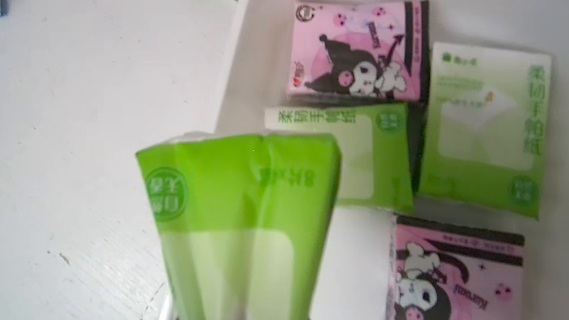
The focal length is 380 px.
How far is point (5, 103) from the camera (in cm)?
29.6
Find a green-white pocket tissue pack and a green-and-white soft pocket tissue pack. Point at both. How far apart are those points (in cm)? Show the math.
Green-white pocket tissue pack: at (482, 164), depth: about 17.8 cm
Green-and-white soft pocket tissue pack: at (248, 249), depth: about 7.8 cm
Offset in the image plane: about 11.4 cm
Depth offset = 17.8 - 7.8 = 10.0 cm
Distance = sqrt(offset in the image plane^2 + depth offset^2) = sqrt(11.4^2 + 10.0^2) = 15.2 cm
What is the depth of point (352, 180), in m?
0.192
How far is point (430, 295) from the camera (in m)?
0.171
